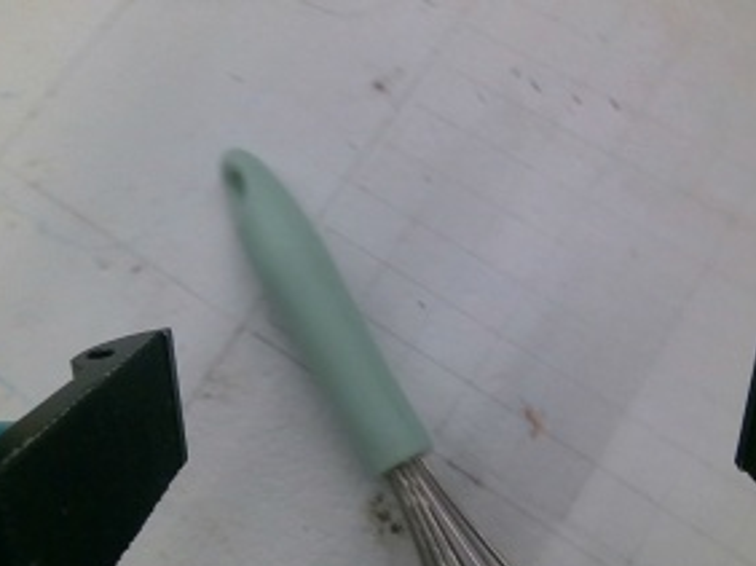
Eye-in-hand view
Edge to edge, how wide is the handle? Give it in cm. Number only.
2.3
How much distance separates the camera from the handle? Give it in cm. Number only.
20.2
